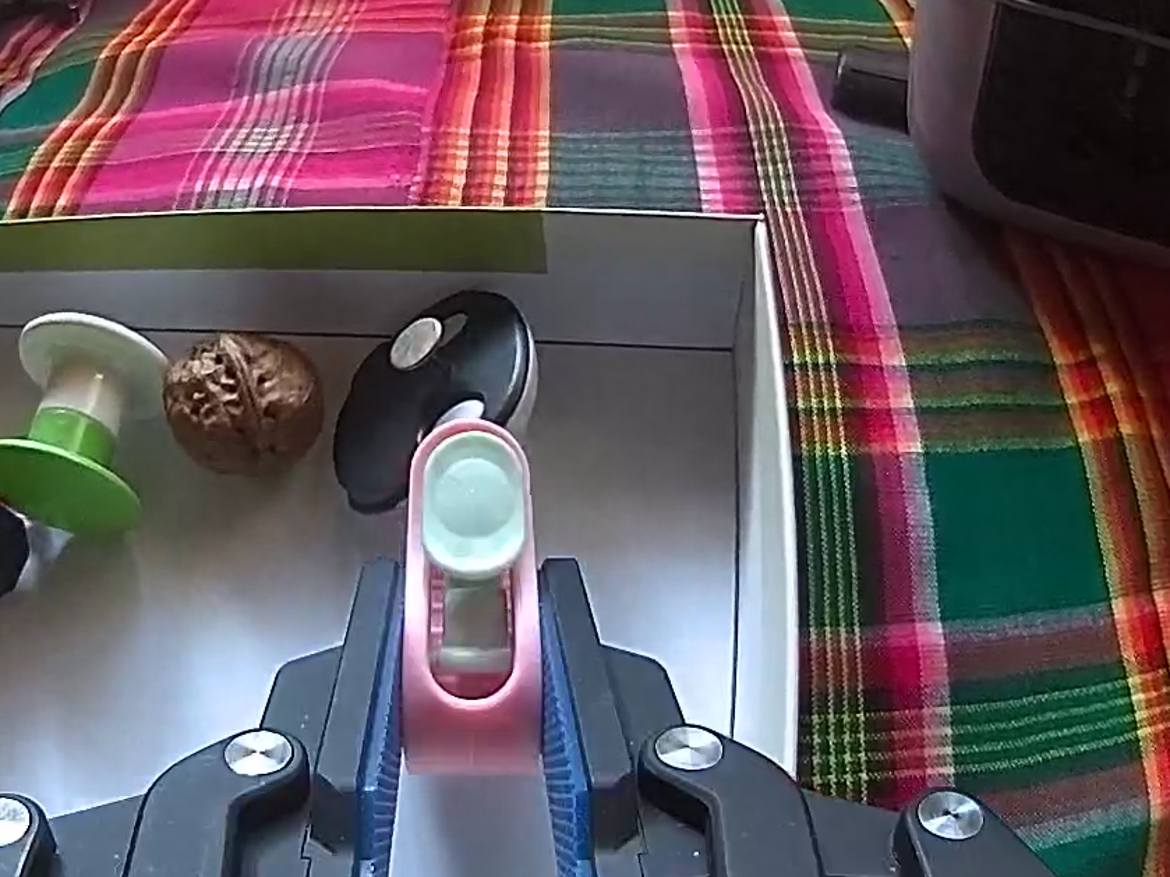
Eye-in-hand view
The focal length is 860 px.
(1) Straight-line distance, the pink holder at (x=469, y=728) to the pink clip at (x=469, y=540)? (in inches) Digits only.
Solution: 1.0
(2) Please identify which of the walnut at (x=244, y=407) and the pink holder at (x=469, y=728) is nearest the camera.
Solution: pink holder
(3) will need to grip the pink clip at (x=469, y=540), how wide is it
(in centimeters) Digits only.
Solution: 1.7
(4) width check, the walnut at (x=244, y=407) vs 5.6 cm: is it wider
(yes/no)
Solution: no
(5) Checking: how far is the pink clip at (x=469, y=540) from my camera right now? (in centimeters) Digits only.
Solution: 11.5
